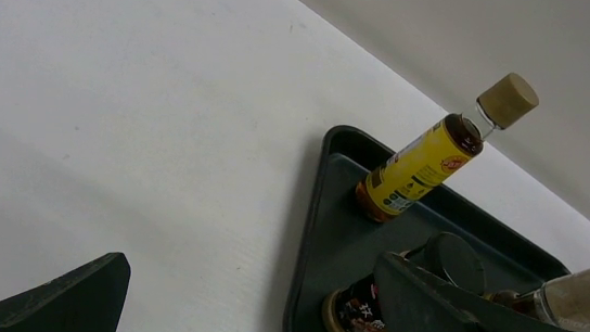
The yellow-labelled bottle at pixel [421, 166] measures 35 mm across.
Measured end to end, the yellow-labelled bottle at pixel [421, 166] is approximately 150 mm.
